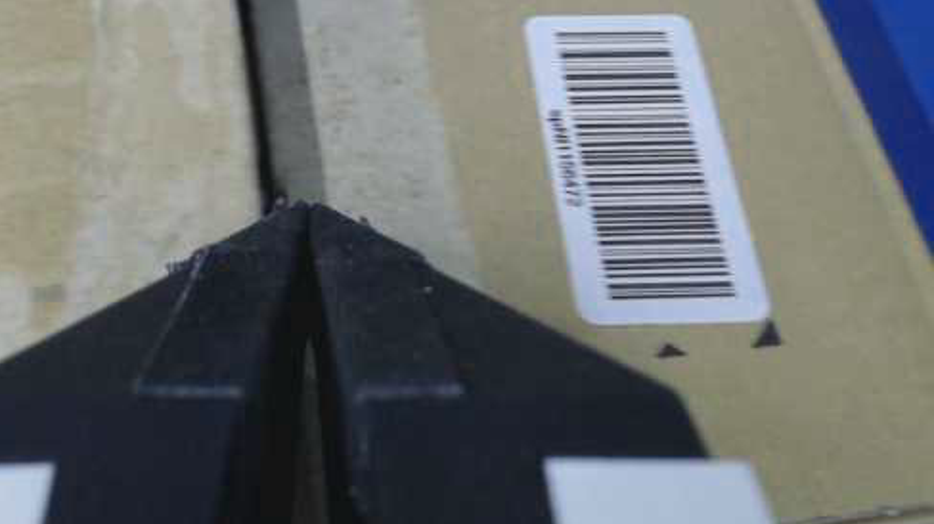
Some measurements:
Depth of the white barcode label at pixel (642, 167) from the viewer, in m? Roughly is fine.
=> Around 0.16 m
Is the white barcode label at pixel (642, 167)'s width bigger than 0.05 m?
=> Nope
